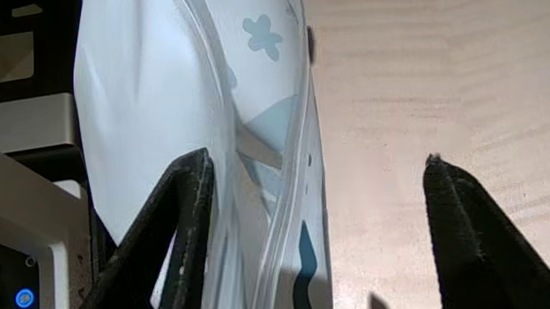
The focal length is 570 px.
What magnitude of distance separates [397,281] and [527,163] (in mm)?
99

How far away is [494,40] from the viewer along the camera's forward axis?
346 millimetres

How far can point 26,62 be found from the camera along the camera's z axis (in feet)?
1.807

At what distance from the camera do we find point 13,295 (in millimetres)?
478

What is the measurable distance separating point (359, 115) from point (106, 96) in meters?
0.212

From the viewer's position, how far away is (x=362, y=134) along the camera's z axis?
0.336 metres

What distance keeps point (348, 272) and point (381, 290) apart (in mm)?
20

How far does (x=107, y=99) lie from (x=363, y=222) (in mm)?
199

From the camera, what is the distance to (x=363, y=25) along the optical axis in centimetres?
36.0

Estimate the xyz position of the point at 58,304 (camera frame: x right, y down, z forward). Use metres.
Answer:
(-0.165, 0.114, 0.425)

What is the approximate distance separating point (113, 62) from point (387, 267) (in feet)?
0.682

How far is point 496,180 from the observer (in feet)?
1.038

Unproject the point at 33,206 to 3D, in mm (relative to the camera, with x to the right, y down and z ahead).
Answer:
(-172, 37, 400)

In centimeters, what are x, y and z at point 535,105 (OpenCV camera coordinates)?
(15.0, -2.8, 32.9)

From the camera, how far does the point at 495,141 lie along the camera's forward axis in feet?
1.065

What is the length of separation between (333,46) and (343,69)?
1.7cm

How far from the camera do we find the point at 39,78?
21.10 inches

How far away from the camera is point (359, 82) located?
34.7 cm
